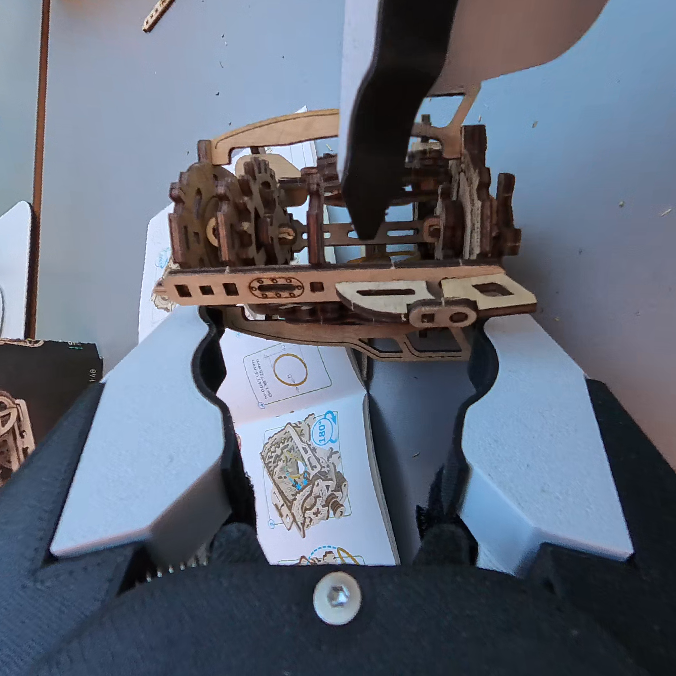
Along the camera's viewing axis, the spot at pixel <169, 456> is 2.9 in out.
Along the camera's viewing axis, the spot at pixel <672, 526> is 2.4 in out.
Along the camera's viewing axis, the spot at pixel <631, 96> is 5.0 in out.
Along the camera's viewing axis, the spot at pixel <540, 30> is 3.3 in out.
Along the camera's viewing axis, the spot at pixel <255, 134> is 4.4 in out.
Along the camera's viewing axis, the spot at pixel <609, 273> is 5.1 in out.
